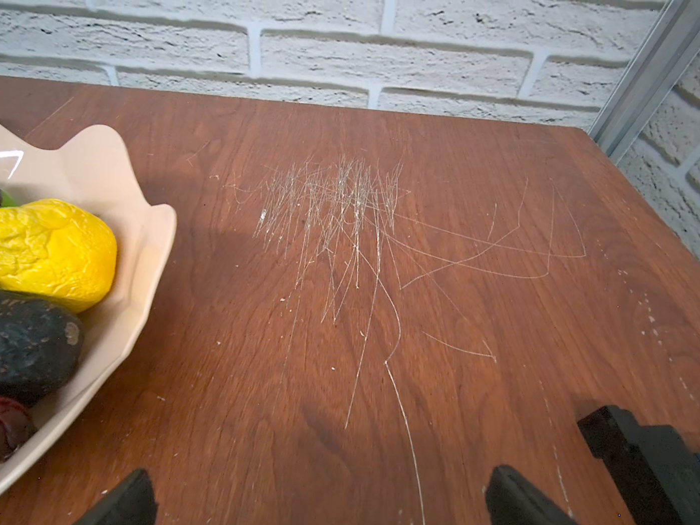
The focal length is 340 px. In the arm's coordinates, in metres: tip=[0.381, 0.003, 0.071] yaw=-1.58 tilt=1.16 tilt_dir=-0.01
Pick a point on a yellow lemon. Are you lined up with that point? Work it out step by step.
Yellow lemon: pixel (44, 247)
Going straight down, the gripper lands at: (315, 524)
Offset right in the image ≈ -0.124 m
Offset up in the image ≈ 0.092 m
Image right, in the arm's axes = (cos(yaw), sin(yaw)) = (cos(-1.58), sin(-1.58)) = (-0.009, -1.000)
Image up, in the arm's axes = (-sin(yaw), cos(yaw)) = (1.000, -0.009)
Move = offset right × image right + offset up × image up = -0.124 × (-0.009, -1.000) + 0.092 × (1.000, -0.009) = (0.093, 0.123) m
Target = tip + move = (0.381, 0.003) + (0.093, 0.123) = (0.474, 0.126) m
Length of the move = √(0.093² + 0.123²) = 0.154 m
Lined up (within 0.02 m)? 0.154 ≥ 0.02, so no
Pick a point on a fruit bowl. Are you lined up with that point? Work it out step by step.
Fruit bowl: pixel (84, 174)
Going straight down, the gripper lands at: (315, 524)
Offset right in the image ≈ -0.145 m
Offset up in the image ≈ 0.166 m
Image right, in the arm's axes = (cos(yaw), sin(yaw)) = (cos(-1.58), sin(-1.58)) = (-0.009, -1.000)
Image up, in the arm's axes = (-sin(yaw), cos(yaw)) = (1.000, -0.009)
Move = offset right × image right + offset up × image up = -0.145 × (-0.009, -1.000) + 0.166 × (1.000, -0.009) = (0.167, 0.144) m
Target = tip + move = (0.381, 0.003) + (0.167, 0.144) = (0.548, 0.147) m
Length of the move = √(0.167² + 0.144²) = 0.221 m
Lined up (within 0.02 m)? 0.221 ≥ 0.02, so no
